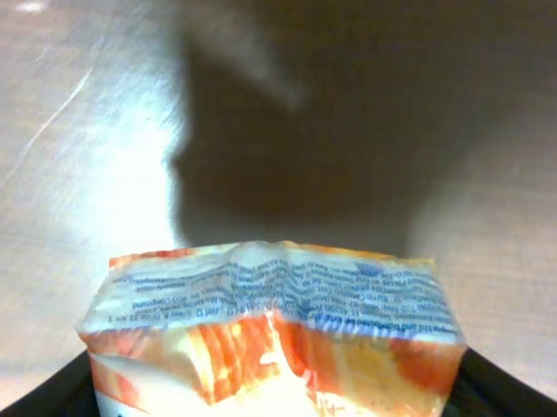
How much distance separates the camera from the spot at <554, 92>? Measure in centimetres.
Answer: It's 8.6 cm away.
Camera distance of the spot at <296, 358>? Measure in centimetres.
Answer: Approximately 6.5 cm.
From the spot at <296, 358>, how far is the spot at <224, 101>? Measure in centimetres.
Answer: They're about 5.8 cm apart.
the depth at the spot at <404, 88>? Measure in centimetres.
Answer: It's roughly 8.6 cm from the lens.
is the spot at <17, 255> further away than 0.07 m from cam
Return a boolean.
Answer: true
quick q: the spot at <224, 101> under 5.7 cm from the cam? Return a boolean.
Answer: false
